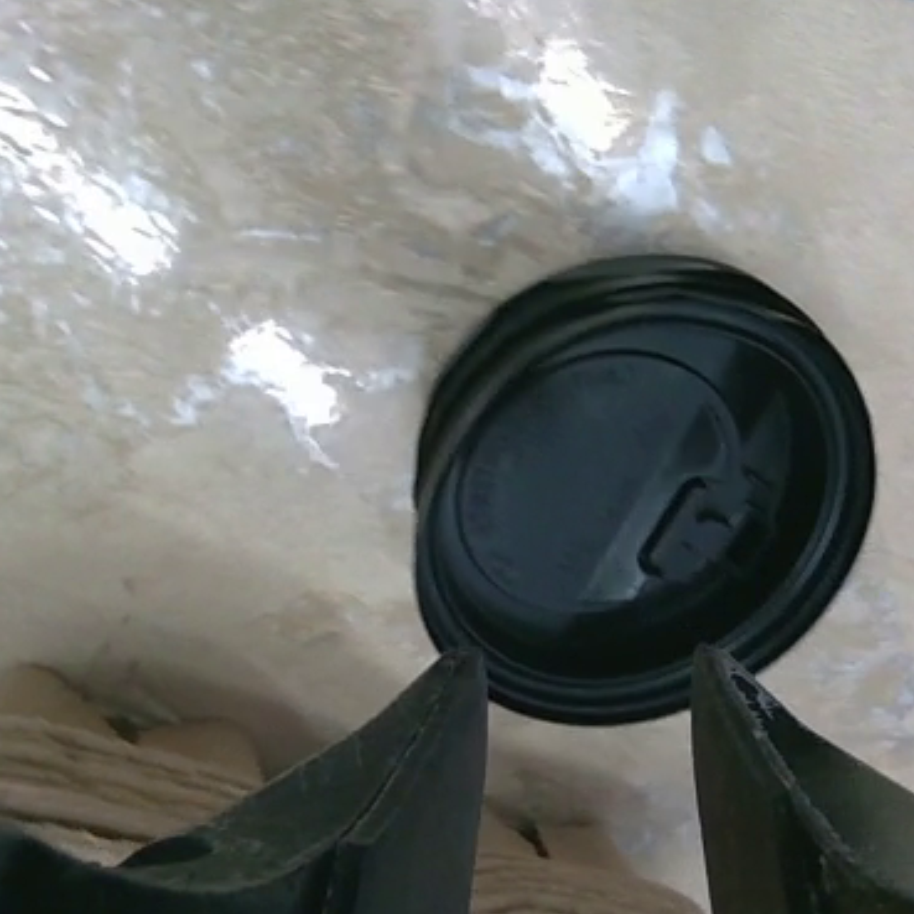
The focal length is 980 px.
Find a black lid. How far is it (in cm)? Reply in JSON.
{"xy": [645, 452], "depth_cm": 18.9}
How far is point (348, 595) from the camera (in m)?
0.23
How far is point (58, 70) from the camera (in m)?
0.16
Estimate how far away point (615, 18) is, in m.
0.17
